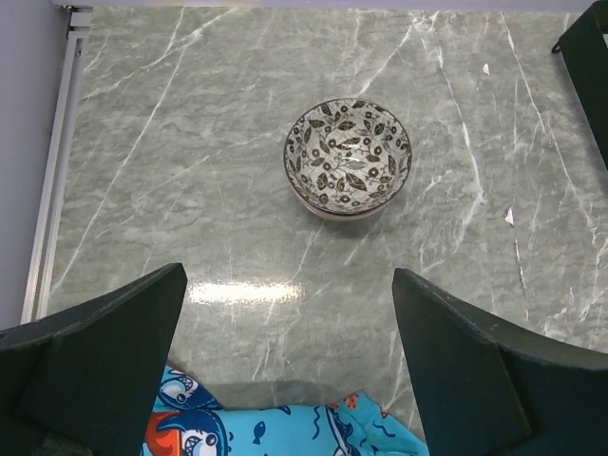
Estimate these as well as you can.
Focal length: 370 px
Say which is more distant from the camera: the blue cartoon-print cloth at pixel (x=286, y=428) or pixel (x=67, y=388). blue cartoon-print cloth at pixel (x=286, y=428)
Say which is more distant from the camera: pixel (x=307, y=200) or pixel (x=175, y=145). pixel (x=175, y=145)
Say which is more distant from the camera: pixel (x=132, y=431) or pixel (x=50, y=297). pixel (x=50, y=297)
